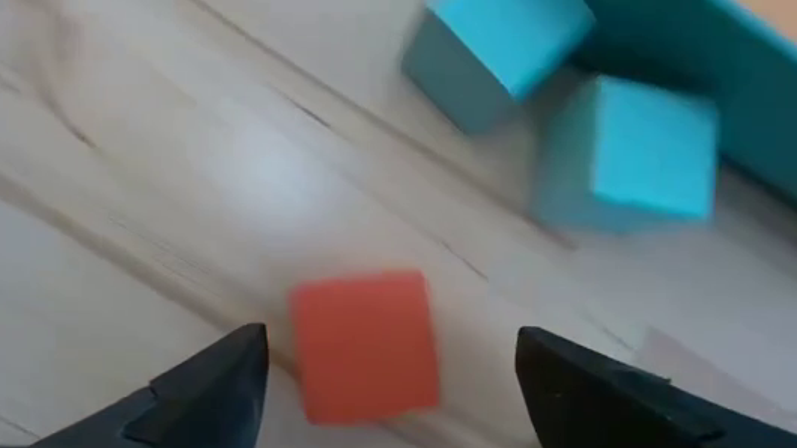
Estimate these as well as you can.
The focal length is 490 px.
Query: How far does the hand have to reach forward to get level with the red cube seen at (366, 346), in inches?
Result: 0.2 inches
